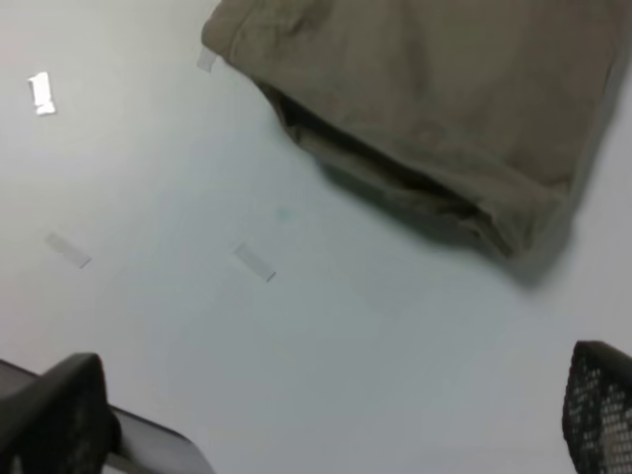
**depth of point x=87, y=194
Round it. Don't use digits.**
sixteen inches

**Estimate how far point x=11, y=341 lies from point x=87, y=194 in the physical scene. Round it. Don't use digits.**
four inches

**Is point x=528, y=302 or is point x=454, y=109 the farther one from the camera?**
point x=528, y=302

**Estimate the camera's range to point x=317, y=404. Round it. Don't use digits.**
fifteen inches

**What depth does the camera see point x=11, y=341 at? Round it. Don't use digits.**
sixteen inches

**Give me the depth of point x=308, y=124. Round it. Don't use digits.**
fifteen inches

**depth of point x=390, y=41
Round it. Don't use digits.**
fourteen inches

